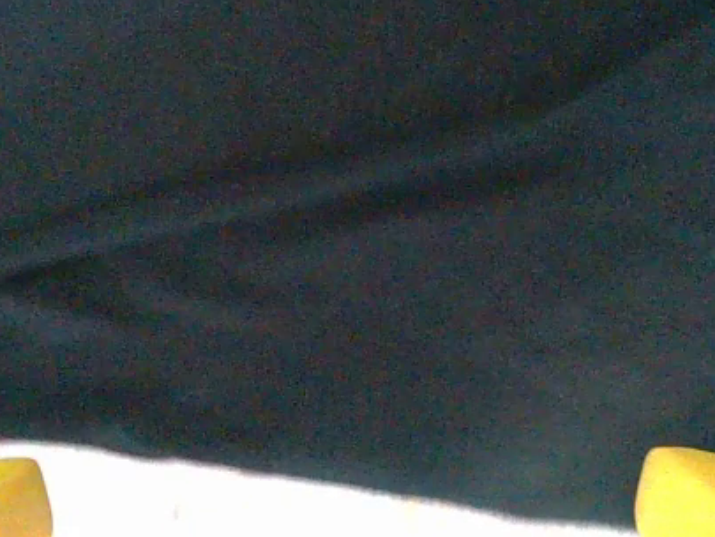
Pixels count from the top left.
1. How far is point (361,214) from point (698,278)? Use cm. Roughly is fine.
I'd say 10 centimetres.
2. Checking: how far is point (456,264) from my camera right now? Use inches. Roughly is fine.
8 inches, roughly.
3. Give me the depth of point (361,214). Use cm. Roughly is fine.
Estimated at 22 centimetres.
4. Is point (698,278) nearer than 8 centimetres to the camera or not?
No
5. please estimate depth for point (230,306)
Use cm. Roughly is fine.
Roughly 24 centimetres from the viewpoint.
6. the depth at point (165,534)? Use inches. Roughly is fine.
Roughly 11 inches.
